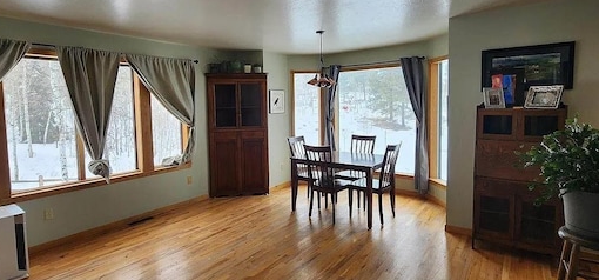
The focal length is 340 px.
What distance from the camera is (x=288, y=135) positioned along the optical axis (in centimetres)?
597

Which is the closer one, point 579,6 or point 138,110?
point 579,6

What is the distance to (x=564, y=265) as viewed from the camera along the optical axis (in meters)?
2.25

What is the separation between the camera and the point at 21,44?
3088 millimetres

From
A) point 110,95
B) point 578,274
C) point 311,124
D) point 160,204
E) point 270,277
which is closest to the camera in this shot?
point 578,274

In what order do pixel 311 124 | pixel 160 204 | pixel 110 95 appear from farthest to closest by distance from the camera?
pixel 311 124 > pixel 160 204 > pixel 110 95

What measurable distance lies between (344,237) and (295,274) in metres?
0.95

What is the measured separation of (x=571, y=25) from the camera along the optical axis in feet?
9.86

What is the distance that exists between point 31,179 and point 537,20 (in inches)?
199

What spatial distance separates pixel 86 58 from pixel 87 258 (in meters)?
2.06

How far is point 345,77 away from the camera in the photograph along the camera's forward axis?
581cm

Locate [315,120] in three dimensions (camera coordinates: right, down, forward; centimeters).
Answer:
(27, -35, 609)

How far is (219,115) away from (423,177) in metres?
3.14

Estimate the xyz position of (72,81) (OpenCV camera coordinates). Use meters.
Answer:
(-2.38, -0.61, 3.48)

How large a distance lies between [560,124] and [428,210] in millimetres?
2020

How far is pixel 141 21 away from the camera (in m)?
3.34

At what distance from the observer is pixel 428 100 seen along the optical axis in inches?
195

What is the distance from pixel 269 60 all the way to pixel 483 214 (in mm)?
3653

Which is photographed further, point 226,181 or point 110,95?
point 226,181

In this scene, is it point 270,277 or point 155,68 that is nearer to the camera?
point 270,277

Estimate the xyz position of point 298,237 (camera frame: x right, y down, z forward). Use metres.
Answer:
(-0.02, 1.02, 3.70)

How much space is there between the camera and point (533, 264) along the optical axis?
10.2 feet

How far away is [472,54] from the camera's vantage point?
137 inches
